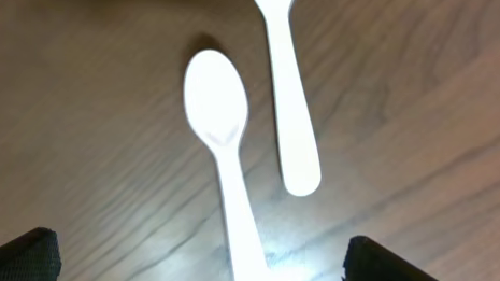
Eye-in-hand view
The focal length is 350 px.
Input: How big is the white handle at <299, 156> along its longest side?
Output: ~104 mm.
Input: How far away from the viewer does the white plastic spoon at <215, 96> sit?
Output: ~195 mm.
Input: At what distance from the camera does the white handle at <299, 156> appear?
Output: ~204 mm.
